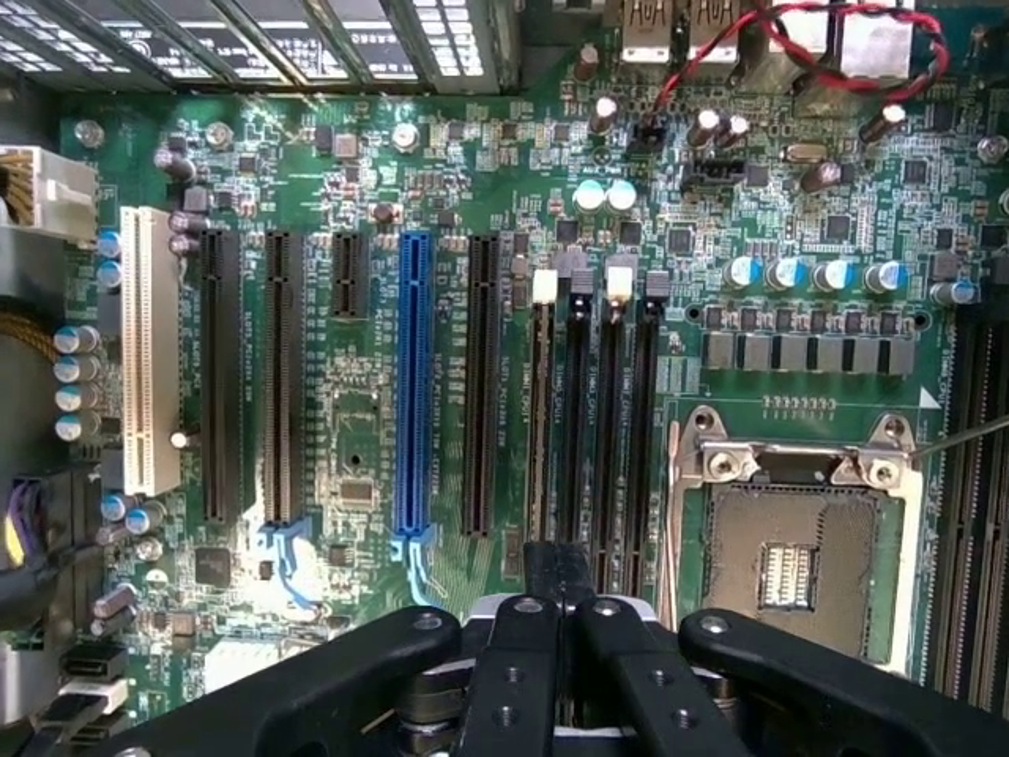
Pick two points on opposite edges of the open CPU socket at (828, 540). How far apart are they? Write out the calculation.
True span ≈ 7.5 cm
Edges: (671, 533), (917, 544)
Apparent span = √((917 - 671)² + (544 - 533)²) = 246 px
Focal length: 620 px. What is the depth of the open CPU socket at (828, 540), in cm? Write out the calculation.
Depth = focal length × true span / apparent span = 620 × 7.5 / 246 = 18.9 cm
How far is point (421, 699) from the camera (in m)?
0.096
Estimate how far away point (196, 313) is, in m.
0.193
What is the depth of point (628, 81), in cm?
18.0
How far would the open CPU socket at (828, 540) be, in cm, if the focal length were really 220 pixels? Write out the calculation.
Depth = focal length × true span / apparent span = 220 × 7.5 / 246 = 6.7 cm
